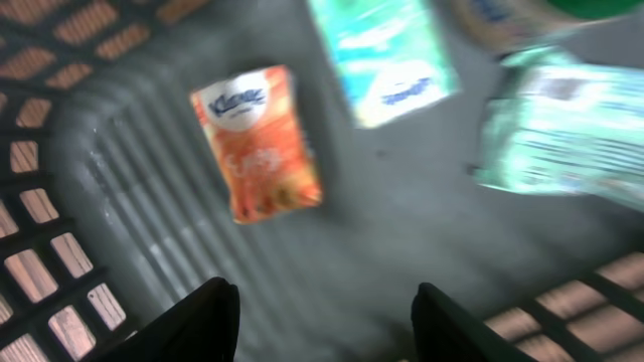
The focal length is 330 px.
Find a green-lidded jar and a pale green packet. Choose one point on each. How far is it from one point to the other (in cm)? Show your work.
Green-lidded jar: at (510, 24), depth ≈ 14.1 cm
Pale green packet: at (565, 129), depth ≈ 16.8 cm
Difference in the image plane ≈ 6.0 cm
Depth difference = 16.8 − 14.1 = 2.7 cm
Straight-line distance = √(difference in the image plane² + depth difference²) = √(6.0² + 2.7²) = 6.6 cm
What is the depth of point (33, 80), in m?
0.16
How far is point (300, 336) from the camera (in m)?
0.21
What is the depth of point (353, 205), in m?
0.20
